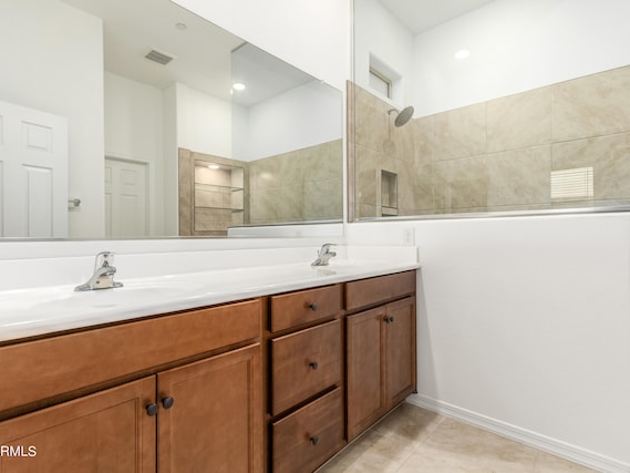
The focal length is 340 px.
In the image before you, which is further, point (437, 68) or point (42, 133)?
point (437, 68)

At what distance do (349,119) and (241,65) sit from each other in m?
0.95

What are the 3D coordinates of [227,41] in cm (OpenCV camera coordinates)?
(-43, -95, 166)

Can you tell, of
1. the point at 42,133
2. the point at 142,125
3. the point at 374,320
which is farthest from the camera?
the point at 374,320

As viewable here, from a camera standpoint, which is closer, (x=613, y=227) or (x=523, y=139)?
(x=613, y=227)

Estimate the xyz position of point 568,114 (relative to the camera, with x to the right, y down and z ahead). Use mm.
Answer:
(1737, -835, 2360)

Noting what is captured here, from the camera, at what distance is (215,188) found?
1602mm

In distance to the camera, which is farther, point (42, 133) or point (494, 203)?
point (494, 203)

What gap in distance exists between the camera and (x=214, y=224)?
1590 mm

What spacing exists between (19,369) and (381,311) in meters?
1.33

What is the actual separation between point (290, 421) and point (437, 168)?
231 centimetres

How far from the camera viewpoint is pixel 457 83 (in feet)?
9.18

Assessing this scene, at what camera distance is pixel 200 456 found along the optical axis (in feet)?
3.01

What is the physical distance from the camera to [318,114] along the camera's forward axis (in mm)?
2242

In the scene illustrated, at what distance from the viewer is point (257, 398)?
41.9 inches

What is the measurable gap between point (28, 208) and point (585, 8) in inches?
131

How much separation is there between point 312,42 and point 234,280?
65.2 inches

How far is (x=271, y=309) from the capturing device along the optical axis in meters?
1.13

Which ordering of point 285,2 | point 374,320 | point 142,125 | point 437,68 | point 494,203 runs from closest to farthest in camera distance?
point 142,125
point 374,320
point 285,2
point 494,203
point 437,68

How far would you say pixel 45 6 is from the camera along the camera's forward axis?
1.12 m

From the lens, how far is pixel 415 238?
199cm

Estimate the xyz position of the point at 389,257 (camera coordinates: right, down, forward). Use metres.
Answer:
(0.45, 0.13, 2.07)

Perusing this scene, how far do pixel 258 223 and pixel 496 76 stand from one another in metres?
2.21
